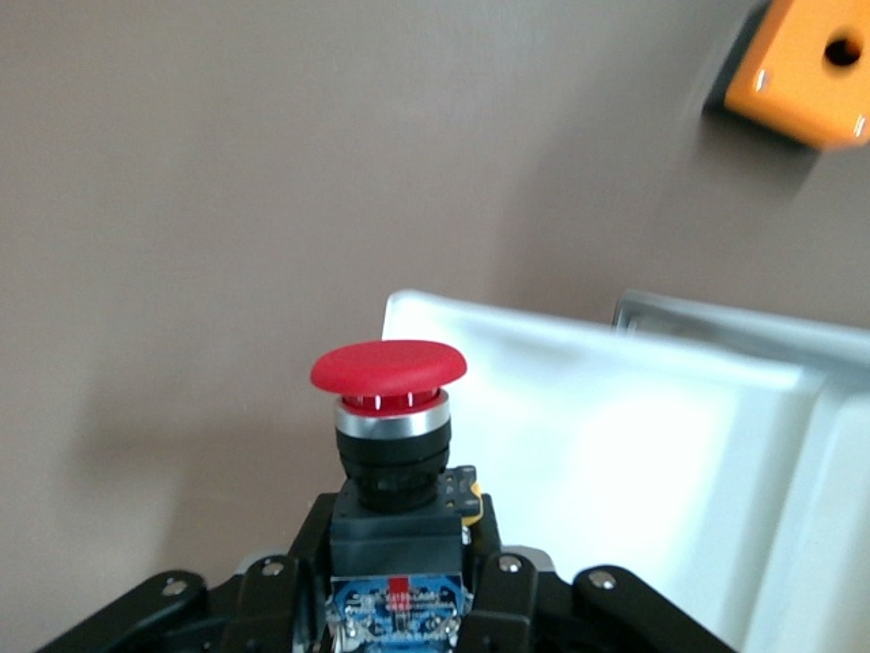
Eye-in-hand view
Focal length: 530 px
1. Actual length of the red cap, please.
(A) 36mm
(B) 76mm
(A)
